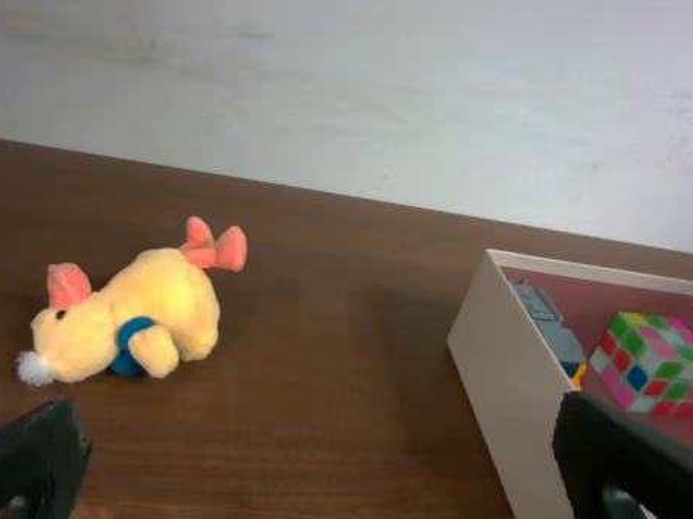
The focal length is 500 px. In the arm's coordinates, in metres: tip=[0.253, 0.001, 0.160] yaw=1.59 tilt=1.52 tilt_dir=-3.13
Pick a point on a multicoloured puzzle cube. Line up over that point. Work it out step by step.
Multicoloured puzzle cube: pixel (661, 368)
Spot straight below the gripper: below the picture
Gap right in the picture ≈ 0.275 m
Gap up in the picture ≈ 0.204 m
Picture right, in the arm's axes = (cos(yaw), sin(yaw)) = (cos(1.59), sin(1.59)) = (-0.019, 1.000)
Picture up, in the arm's axes = (-sin(yaw), cos(yaw)) = (-1.000, -0.019)
Move = gap right × picture right + gap up × picture up = 0.275 × (-0.019, 1.000) + 0.204 × (-1.000, -0.019) = (-0.209, 0.271) m
Goal = tip + move = (0.253, 0.001) + (-0.209, 0.271) = (0.044, 0.272) m
Length of the move = √((-0.209)² + 0.271²) = 0.342 m
Lined up to begin with (within 0.02 m)? 0.342 ≥ 0.02, so no
